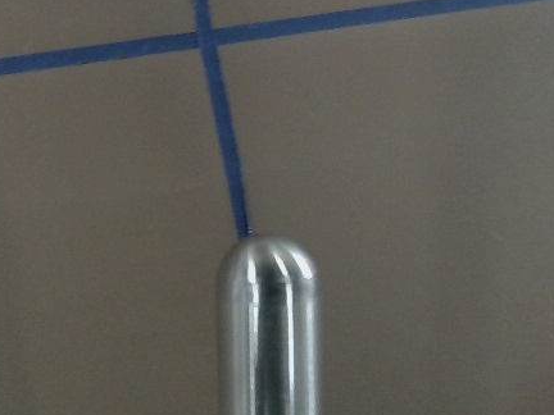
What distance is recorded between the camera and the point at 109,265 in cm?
31.9

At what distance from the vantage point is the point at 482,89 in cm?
34.0

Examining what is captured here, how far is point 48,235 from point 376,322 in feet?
0.62

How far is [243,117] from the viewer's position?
321mm

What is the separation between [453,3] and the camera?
33.3cm

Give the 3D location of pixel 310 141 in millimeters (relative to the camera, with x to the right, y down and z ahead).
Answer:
(18, -36, 327)

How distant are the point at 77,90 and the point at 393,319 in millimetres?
215

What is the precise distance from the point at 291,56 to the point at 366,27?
4.4cm

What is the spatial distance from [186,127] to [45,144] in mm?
75

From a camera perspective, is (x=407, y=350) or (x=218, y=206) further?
(x=407, y=350)

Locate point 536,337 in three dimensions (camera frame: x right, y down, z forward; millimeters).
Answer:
(150, 75, 358)

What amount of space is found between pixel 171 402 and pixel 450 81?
0.24 m

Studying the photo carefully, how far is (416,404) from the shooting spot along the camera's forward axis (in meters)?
0.35

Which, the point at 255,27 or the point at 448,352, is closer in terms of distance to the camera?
the point at 255,27

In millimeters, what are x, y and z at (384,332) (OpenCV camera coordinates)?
(60, 71, 344)

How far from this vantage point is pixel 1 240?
31.1cm

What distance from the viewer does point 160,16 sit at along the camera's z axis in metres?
0.31

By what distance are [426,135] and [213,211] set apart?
0.12 metres

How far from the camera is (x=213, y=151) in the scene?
12.60 inches

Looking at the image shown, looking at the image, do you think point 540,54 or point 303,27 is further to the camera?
point 540,54

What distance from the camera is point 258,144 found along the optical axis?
1.060ft
